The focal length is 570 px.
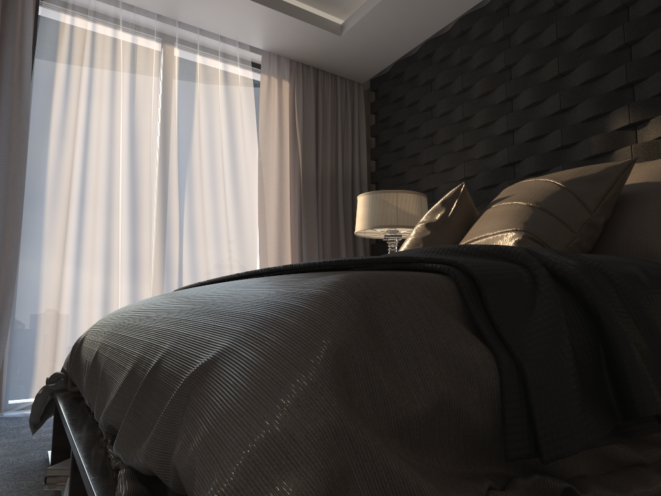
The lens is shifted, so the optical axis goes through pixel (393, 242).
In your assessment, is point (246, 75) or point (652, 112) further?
point (246, 75)

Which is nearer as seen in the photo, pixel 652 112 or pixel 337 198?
pixel 652 112

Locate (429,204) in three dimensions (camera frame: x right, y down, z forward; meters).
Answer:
(0.26, -0.26, 3.96)

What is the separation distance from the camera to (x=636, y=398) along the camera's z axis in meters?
0.72

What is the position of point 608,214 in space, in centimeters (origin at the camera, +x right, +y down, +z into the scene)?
(71, -9, 186)

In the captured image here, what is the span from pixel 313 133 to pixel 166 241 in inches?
56.3

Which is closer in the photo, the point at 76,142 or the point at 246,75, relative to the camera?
the point at 76,142

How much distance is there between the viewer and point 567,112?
9.95 ft

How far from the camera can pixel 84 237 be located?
3.33 m

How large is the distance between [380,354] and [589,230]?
1.38 meters

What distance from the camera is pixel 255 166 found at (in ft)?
13.7

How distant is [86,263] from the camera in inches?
131

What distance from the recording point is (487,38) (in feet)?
11.9

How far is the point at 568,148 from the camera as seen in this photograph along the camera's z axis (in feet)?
9.89

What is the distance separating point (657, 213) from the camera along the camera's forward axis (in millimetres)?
1777

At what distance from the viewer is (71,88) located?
3345 millimetres

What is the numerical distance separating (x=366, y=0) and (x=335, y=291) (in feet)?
12.2

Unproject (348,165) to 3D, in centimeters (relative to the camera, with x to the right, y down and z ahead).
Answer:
(-37, -63, 468)

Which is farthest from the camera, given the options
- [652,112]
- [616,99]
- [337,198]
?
[337,198]

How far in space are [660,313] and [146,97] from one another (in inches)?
140

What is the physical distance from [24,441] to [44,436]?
0.35 feet

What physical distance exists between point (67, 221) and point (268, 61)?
6.13 feet

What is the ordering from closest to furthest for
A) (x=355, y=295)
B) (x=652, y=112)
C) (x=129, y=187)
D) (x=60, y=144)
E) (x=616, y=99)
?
1. (x=355, y=295)
2. (x=652, y=112)
3. (x=616, y=99)
4. (x=60, y=144)
5. (x=129, y=187)
